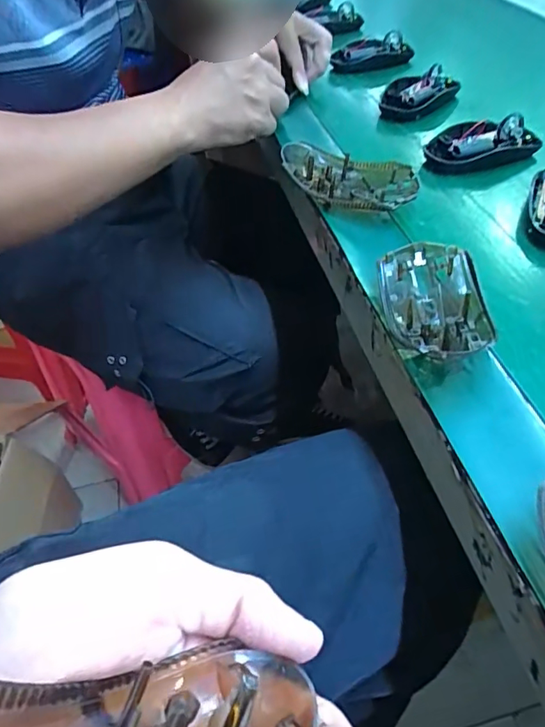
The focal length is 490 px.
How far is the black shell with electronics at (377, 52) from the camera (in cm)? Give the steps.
Edges: (331, 67), (411, 47)
Actual size ≈ 10.3 cm
Size in the image = √((411 − 331)² + (67 − 47)²) = 82 px
Distance = focal length × actual size / size in the image = 490 × 10.3 / 82 = 61.5 cm
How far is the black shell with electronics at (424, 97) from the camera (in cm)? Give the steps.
Edges: (380, 115), (460, 84)
Actual size ≈ 9.3 cm
Size in the image = √((460 − 380)² + (115 − 84)²) = 86 px
Distance = focal length × actual size / size in the image = 490 × 9.3 / 86 = 53.0 cm
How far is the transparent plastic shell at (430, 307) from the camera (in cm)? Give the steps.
Edges: (380, 300), (484, 300)
Actual size ≈ 6.4 cm
Size in the image = 484 − 380 = 104 px
Distance = focal length × actual size / size in the image = 490 × 6.4 / 104 = 30.2 cm
